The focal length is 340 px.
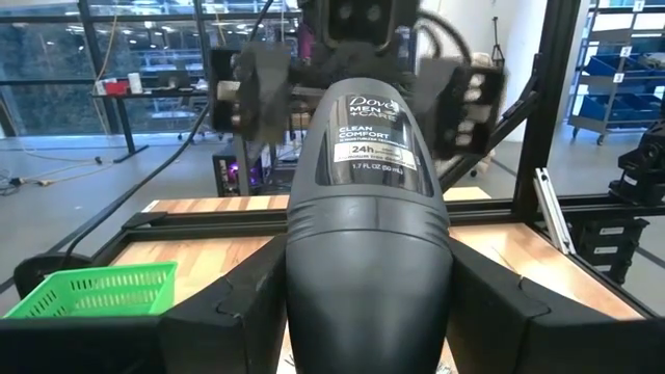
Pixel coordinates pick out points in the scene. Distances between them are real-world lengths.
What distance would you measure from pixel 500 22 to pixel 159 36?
152.31 inches

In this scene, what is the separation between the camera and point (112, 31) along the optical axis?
393.8 cm

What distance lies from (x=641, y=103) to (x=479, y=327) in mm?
5457

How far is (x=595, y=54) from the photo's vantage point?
4054mm

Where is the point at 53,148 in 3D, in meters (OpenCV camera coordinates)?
(-3.791, -0.567, 4.479)

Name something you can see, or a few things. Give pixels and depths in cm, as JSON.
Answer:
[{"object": "printed label", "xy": [370, 140], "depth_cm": 9.7}]

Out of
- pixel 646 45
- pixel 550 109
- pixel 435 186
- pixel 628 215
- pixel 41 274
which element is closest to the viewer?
pixel 435 186

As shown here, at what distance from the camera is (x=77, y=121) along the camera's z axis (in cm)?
436.3

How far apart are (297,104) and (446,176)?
430 millimetres

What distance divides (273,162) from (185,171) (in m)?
1.148

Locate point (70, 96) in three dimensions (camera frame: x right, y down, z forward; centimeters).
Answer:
(-338.2, -120.2, 424.8)

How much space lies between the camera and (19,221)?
2.630 metres

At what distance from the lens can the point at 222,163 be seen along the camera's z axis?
247.9 centimetres

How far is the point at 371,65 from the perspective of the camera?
22.4 centimetres

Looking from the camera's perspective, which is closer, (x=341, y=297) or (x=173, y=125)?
(x=341, y=297)

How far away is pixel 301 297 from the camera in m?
0.079

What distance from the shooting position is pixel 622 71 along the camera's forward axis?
152.48 inches

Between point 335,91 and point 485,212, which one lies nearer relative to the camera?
point 335,91
